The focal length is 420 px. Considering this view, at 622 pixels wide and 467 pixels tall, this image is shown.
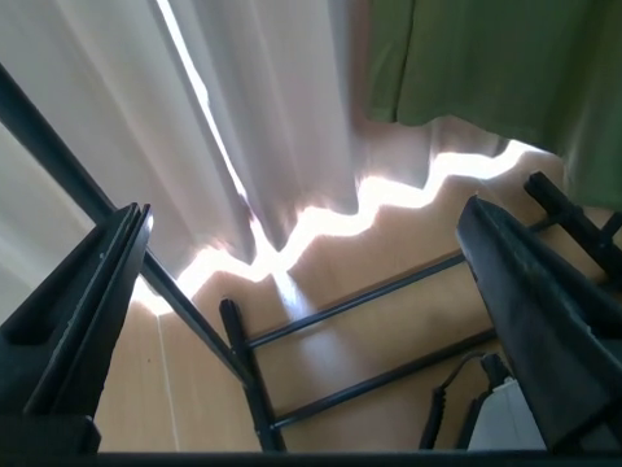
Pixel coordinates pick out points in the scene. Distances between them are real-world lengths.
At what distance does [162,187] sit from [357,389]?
0.538 metres

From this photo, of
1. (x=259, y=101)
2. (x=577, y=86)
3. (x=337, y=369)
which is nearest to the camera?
(x=577, y=86)

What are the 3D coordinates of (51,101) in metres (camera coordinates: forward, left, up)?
(0.526, 0.347, 0.176)

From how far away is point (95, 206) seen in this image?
0.283 m

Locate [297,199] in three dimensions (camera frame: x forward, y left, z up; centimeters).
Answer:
(92.0, 3.4, 7.6)

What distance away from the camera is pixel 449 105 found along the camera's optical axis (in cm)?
57.7

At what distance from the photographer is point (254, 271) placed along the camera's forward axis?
979 millimetres

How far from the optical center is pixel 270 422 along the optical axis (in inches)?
31.58

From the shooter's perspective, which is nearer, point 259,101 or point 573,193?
point 573,193

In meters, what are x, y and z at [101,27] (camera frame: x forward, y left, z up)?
(0.489, 0.257, 0.253)

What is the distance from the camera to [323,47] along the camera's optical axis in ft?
2.031

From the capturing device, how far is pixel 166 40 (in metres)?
0.515

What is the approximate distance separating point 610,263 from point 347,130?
579 millimetres

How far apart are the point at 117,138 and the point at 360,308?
1.923 ft

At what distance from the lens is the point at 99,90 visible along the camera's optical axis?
21.94 inches

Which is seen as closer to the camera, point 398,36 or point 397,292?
point 398,36

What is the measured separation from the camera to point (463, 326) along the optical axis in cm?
86.9

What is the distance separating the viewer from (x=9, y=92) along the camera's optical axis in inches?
7.61

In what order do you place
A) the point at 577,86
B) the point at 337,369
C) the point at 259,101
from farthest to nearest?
the point at 337,369
the point at 259,101
the point at 577,86

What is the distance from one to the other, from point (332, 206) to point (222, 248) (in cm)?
26.8

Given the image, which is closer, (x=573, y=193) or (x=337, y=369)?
(x=573, y=193)

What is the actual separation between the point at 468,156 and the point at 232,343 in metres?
0.694

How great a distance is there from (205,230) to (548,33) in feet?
2.213
